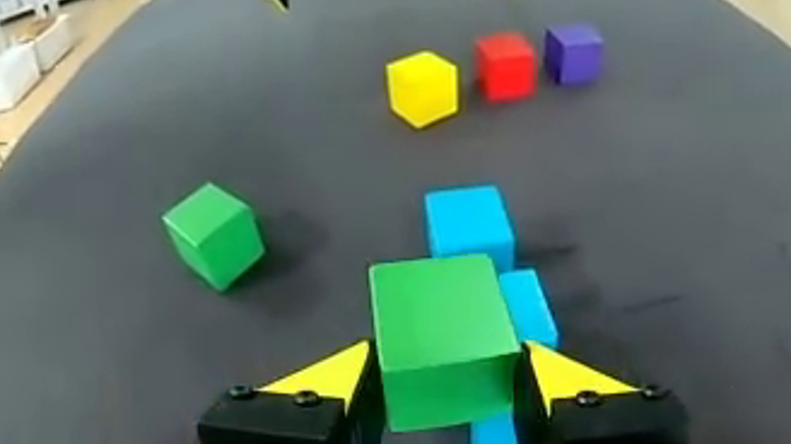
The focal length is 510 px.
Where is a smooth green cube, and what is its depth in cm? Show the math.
Position in the image: (444, 341)
Endpoints: (377, 350), (516, 333)
Span in pixels = √((516 - 377)² + (350 - 333)²) = 140 px
Real span ≈ 2.8 cm
Distance from the camera = focal length · real span / span in pixels = 510 · 2.8 / 140 = 10.2 cm
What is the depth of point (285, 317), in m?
0.189
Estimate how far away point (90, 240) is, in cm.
21.8
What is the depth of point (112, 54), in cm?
41.3
